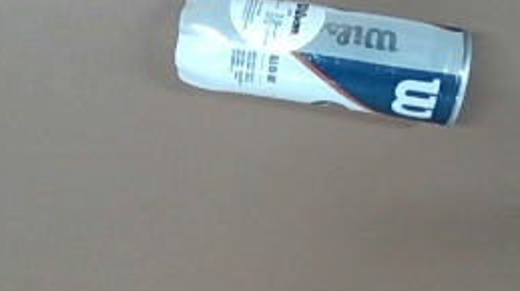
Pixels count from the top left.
(1) Any idea how wide the can is? Tell me briefly.
Solution: About 7.1 cm across.
(2) length the can please
Tell me briefly.
Solution: 20.7 cm end to end.
